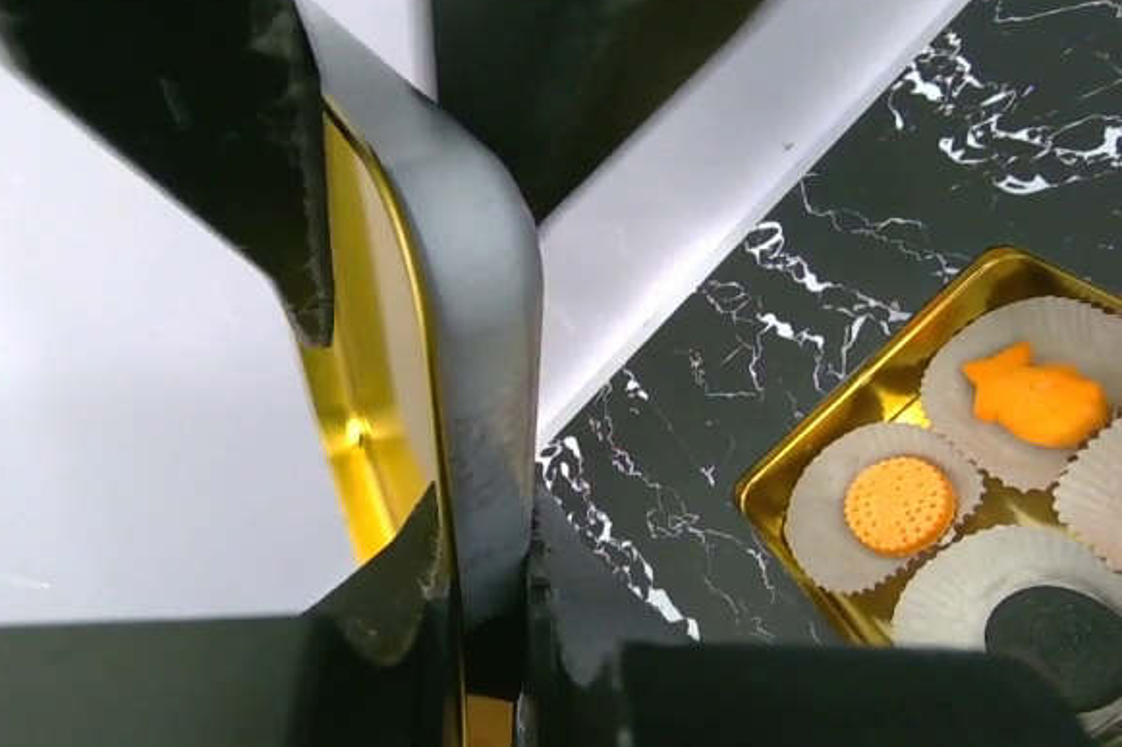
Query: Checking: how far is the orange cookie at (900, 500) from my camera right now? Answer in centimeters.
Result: 34.6 cm, roughly.
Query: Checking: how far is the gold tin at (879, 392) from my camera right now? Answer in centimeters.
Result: 36.3 cm, roughly.
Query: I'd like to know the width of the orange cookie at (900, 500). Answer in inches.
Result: 1.9 in
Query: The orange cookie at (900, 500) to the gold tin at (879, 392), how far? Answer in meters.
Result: approx 0.053 m
